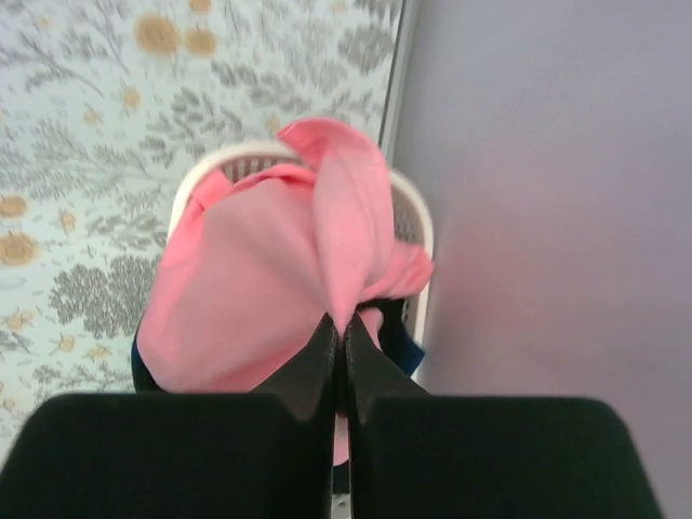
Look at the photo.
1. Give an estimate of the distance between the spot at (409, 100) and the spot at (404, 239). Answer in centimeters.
18.1
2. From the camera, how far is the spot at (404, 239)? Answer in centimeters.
43.0
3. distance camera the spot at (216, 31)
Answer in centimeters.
42.7
